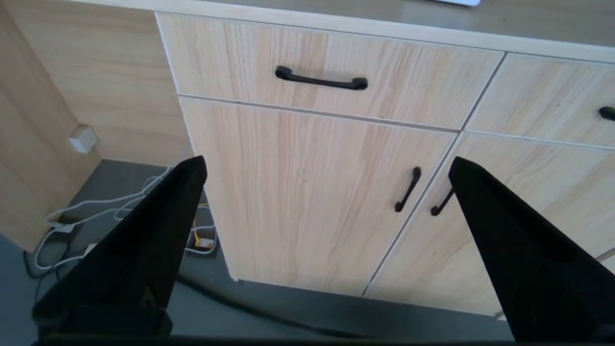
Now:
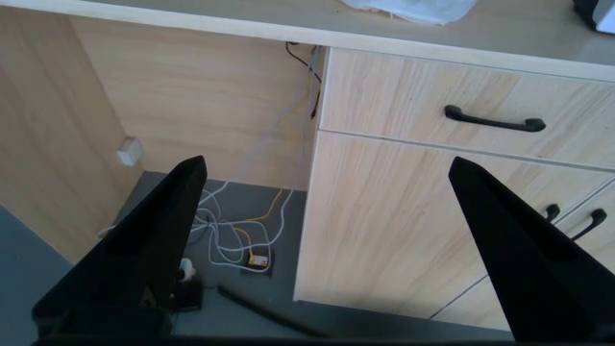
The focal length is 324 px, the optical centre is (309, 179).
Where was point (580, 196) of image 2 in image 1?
[435, 158]
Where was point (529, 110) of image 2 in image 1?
[351, 68]
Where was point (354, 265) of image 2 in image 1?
[269, 239]
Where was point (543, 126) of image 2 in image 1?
[365, 84]
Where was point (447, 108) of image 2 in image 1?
[278, 69]
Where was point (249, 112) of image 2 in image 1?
hidden
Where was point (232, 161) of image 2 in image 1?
[182, 148]
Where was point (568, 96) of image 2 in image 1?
[377, 54]
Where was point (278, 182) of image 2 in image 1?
hidden
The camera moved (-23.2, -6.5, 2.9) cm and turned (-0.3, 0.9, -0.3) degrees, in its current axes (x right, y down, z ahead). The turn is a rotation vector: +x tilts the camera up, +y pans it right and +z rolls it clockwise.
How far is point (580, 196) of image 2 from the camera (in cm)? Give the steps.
Same point in image 1: (435, 158)
Lens distortion: small
Corrected for the turn = (435, 158) rotated by (0.3, -0.9, 0.3) degrees = (429, 157)
Disparity in x = 429 - 580 = -151 px
Pixels from centre = 429 - 309 = 120 px
Depth = (focal length · move right - pixels from centre · move ahead) / disparity = (324 · (-23.2) - 120 · 2.9) / (-151) = (-7516.8 - 348) / (-151) = -7864.8 / (-151) = 52.1 cm
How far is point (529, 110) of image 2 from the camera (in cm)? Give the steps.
Same point in image 1: (351, 68)
Lens distortion: small
Corrected for the turn = (351, 68) rotated by (0.3, -0.9, 0.3) degrees = (346, 67)
Disparity in x = 346 - 529 = -183 px
Pixels from centre = 346 - 309 = 37 px
Depth = (focal length · move right - pixels from centre · move ahead) / disparity = (324 · (-23.2) - 37 · 2.9) / (-183) = (-7516.8 - 107.3) / (-183) = -7624.1 / (-183) = 41.7 cm
